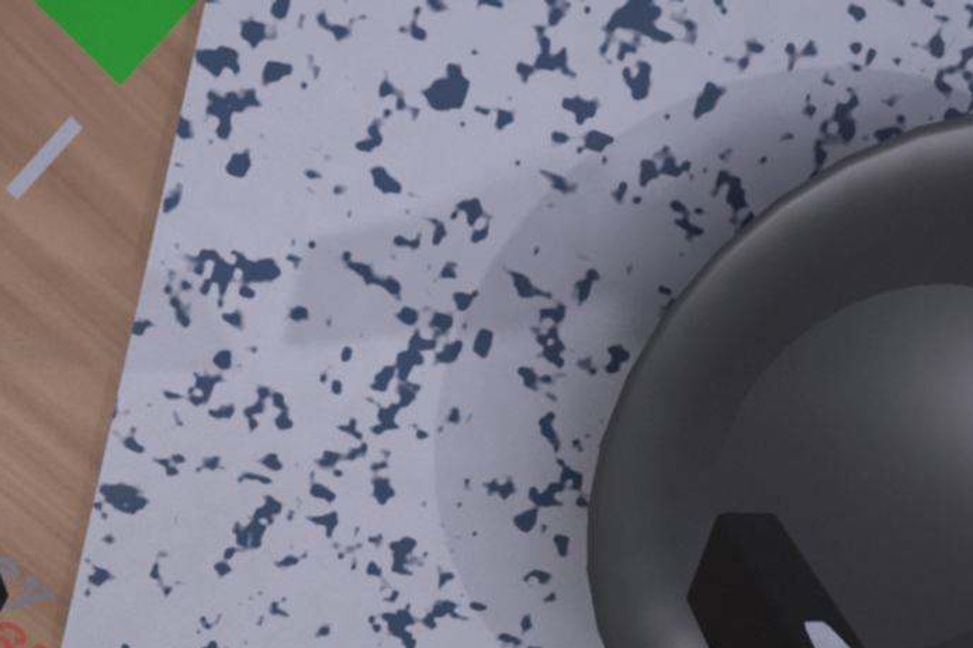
Prompt: Where along the depth axis is the plate at (820, 413), counting from the camera? (Unit: meters) Leave out the unit.
Response: 0.167

Prompt: After a 0.03 m push forward along its pointing axis, is the end effector still shy of the spot at pixel (293, 347)? Write 1 for yes and 0 for no.
Response: 1

Prompt: can u tell if the plate at (820, 413) is left or right of gripper
Response: right

Prompt: what's the forward distance to the spot at pixel (571, 484) from the fingertips along the gripper's pointing direction
(Unit: meters) Leave out the unit.
Response: 0.055

Prompt: What lateral correction lines the TCP up with the spot at pixel (293, 347)? (Unit: meters)
Response: left 0.016

Prompt: What's the left-right separation from the fingertips to the spot at pixel (571, 484)? (Unit: meters)
Response: right 0.052

